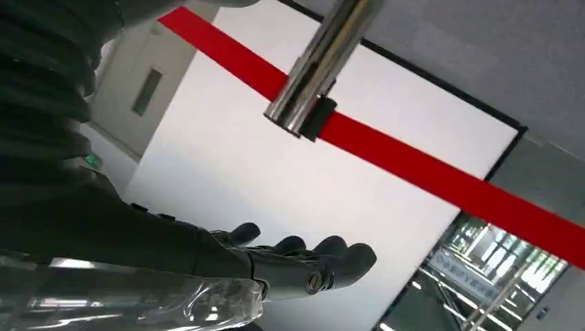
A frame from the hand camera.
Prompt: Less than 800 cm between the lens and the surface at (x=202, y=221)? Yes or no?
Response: yes

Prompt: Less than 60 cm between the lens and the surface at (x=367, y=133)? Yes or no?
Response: yes

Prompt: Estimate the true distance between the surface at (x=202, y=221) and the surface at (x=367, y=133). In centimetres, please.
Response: Estimated: 320.1 cm.

